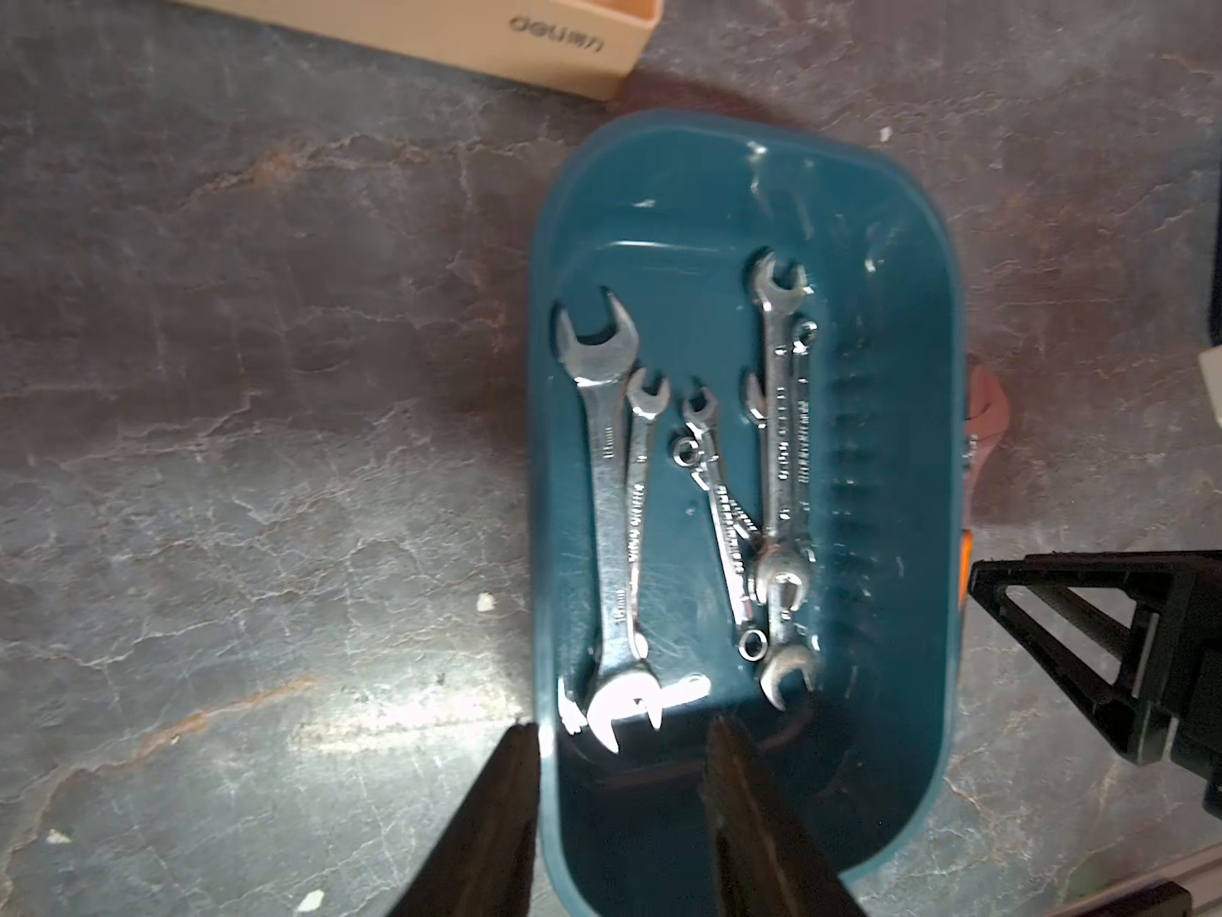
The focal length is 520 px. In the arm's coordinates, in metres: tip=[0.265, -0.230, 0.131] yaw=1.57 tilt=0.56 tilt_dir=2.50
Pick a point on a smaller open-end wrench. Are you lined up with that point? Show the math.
Smaller open-end wrench: at (647, 406)
Going straight down, the gripper lands at: (557, 639)
Offset right in the image: about 0.052 m
Offset up in the image: about 0.065 m
Image right, in the arm's axes = (cos(yaw), sin(yaw)) = (cos(1.57), sin(1.57)) = (0.001, 1.000)
Image up, in the arm's axes = (-sin(yaw), cos(yaw)) = (-1.000, 0.001)
Move = offset right * image right + offset up * image up = 0.052 * (0.001, 1.000) + 0.065 * (-1.000, 0.001) = (-0.065, 0.052) m
New position = tip + move = (0.265, -0.230) + (-0.065, 0.052) = (0.200, -0.178) m
Distance to move = sqrt((-0.065)^2 + 0.052^2) = 0.083 m
Lined up (within 0.02 m)? 0.083 >= 0.02, so no
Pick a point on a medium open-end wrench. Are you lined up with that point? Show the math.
Medium open-end wrench: at (626, 685)
Going straight down, the gripper lands at: (557, 639)
Offset right in the image: about 0.040 m
Offset up in the image: about -0.042 m
Image right, in the arm's axes = (cos(yaw), sin(yaw)) = (cos(1.57), sin(1.57)) = (0.001, 1.000)
Image up, in the arm's axes = (-sin(yaw), cos(yaw)) = (-1.000, 0.001)
Move = offset right * image right + offset up * image up = 0.040 * (0.001, 1.000) + (-0.042) * (-1.000, 0.001) = (0.042, 0.040) m
New position = tip + move = (0.265, -0.230) + (0.042, 0.040) = (0.307, -0.190) m
Distance to move = sqrt(0.042^2 + 0.040^2) = 0.058 m
Lined up (within 0.02 m)? 0.058 >= 0.02, so no
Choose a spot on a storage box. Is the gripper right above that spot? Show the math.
Storage box: at (570, 46)
Going straight down, the gripper lands at: (557, 639)
Offset right in the image: about 0.014 m
Offset up in the image: about 0.180 m
Image right, in the arm's axes = (cos(yaw), sin(yaw)) = (cos(1.57), sin(1.57)) = (0.001, 1.000)
Image up, in the arm's axes = (-sin(yaw), cos(yaw)) = (-1.000, 0.001)
Move = offset right * image right + offset up * image up = 0.014 * (0.001, 1.000) + 0.180 * (-1.000, 0.001) = (-0.180, 0.014) m
New position = tip + move = (0.265, -0.230) + (-0.180, 0.014) = (0.085, -0.216) m
Distance to move = sqrt((-0.180)^2 + 0.014^2) = 0.181 m
Lined up (within 0.02 m)? 0.181 >= 0.02, so no
